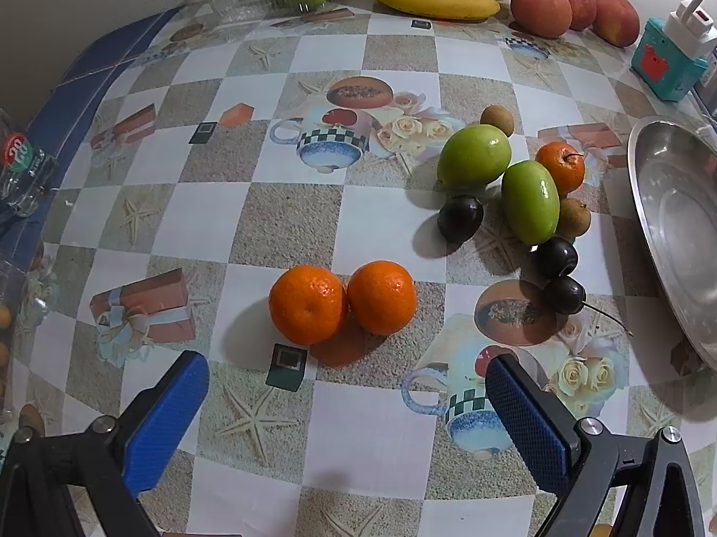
Which horizontal direction does the smaller orange fruit located at column 382, row 296 take toward the brown fruit located at column 494, row 114 in this image, right or left?
a. left
b. right
b.
Going by the picture alone, is the smaller orange fruit located at column 382, row 296 up or down from the brown fruit located at column 494, row 114? Choose one.
a. down
b. up
a.
Based on the image, is the smaller orange fruit located at column 382, row 296 more than 1 cm across?
a. No
b. Yes
b.
